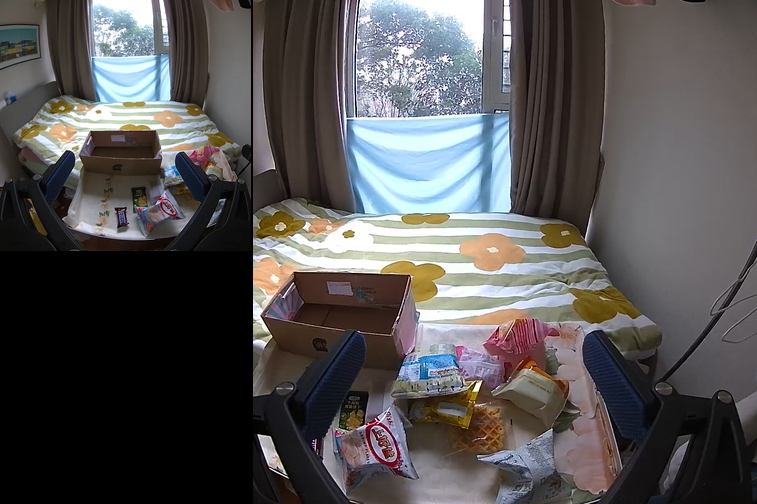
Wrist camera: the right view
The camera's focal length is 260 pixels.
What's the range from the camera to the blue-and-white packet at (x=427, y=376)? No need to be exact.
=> In this image, the depth of the blue-and-white packet at (x=427, y=376) is roughly 35 centimeters.
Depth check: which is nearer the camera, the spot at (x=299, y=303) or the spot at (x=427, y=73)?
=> Comparing the spot at (x=299, y=303) and the spot at (x=427, y=73), the smaller distance from the camera belongs to the spot at (x=299, y=303).
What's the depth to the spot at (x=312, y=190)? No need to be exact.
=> The spot at (x=312, y=190) has a depth from the camera of 139 centimeters.
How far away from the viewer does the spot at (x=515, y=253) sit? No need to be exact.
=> The spot at (x=515, y=253) sits 116 centimeters from the camera.
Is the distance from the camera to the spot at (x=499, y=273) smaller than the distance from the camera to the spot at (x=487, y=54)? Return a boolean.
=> True
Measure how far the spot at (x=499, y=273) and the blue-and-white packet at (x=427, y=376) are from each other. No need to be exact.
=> A string stretched from the spot at (x=499, y=273) to the blue-and-white packet at (x=427, y=376) would measure 70 centimeters.
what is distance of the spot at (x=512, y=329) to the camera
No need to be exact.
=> The distance between the lens and the spot at (x=512, y=329) is 44 centimeters.
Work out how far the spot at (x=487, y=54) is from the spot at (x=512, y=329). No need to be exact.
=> A straight line from the spot at (x=487, y=54) to the spot at (x=512, y=329) would be 157 centimeters long.
